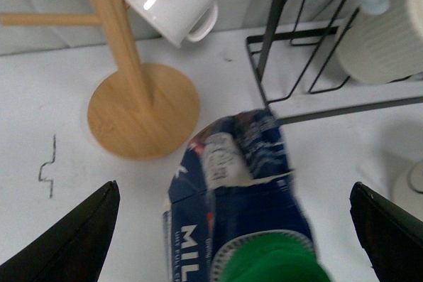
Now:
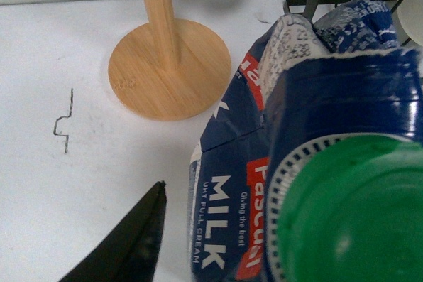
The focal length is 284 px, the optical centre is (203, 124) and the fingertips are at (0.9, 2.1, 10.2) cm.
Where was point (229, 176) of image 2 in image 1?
[195, 225]
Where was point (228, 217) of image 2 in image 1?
[198, 261]
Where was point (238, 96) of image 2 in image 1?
[192, 163]
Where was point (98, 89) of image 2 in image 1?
[78, 134]
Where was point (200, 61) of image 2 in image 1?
[171, 103]
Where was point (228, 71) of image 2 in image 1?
[197, 110]
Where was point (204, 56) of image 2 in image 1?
[175, 98]
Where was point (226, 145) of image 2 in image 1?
[189, 198]
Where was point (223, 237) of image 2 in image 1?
[197, 279]
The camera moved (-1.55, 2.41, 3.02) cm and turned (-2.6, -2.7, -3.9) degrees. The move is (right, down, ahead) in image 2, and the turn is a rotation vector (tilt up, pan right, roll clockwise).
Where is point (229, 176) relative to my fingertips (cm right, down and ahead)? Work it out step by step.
In image 1: (195, 225)
Lens distortion: small
Without the rotation = (195, 225) rotated by (2.6, 2.7, 3.9) degrees = (202, 210)
Disparity in y = 210 - 176 = 34 px
Pixels from centre = 210 - 124 = 86 px
Depth = (focal length × move down - pixels from centre × move ahead) / disparity = (284 × 2.41 - 86 × 3.02) / 34 = (684.44 - 259.72) / 34 = 424.72 / 34 = 12.5 cm
Right of the camera = (x - centre x) × depth / focal length = (229 - 203) × 12.5 / 284 = 1.1 cm
Down from the camera = (y - centre y) × depth / focal length = (176 - 124) × 12.5 / 284 = 2.3 cm
Offset = (right, down, depth) - fingertips = (1.1, 2.3, 12.5) - (0.9, 2.1, 10.2) = (0.2, 0.2, 2.3) cm
Would the fingertips close on that exact spot? no
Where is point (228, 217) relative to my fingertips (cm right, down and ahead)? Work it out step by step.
In image 1: (198, 261)
Lens distortion: small
Without the rotation = (198, 261) rotated by (2.6, 2.7, 3.9) degrees = (203, 245)
Disparity in y = 245 - 217 = 28 px
Pixels from centre = 245 - 124 = 121 px
Depth = (focal length × move down - pixels from centre × move ahead) / disparity = (284 × 2.41 - 121 × 3.02) / 28 = (684.44 - 365.42) / 28 = 319.02 / 28 = 11.4 cm
Right of the camera = (x - centre x) × depth / focal length = (228 - 203) × 11.4 / 284 = 1.0 cm
Down from the camera = (y - centre y) × depth / focal length = (217 - 124) × 11.4 / 284 = 3.7 cm
Offset = (right, down, depth) - fingertips = (1.0, 3.7, 11.4) - (0.9, 2.1, 10.2) = (0.1, 1.6, 1.2) cm
Would the fingertips close on that exact spot? no
